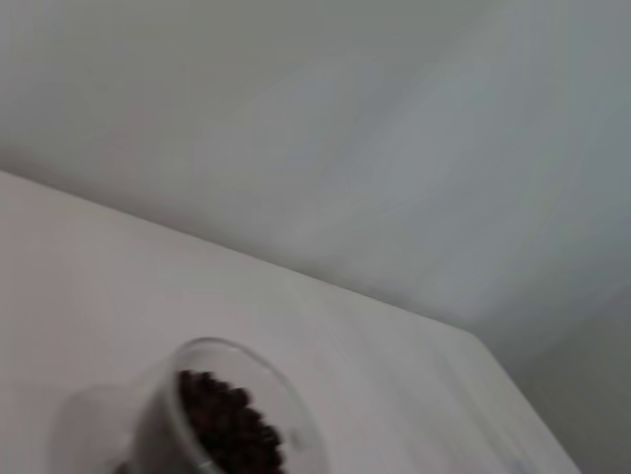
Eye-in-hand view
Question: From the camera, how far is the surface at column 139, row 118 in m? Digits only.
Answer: 0.430

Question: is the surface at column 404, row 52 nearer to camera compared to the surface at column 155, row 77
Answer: no

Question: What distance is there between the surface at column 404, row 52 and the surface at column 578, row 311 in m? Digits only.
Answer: 0.759

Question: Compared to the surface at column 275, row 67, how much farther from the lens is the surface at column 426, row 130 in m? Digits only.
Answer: 0.124

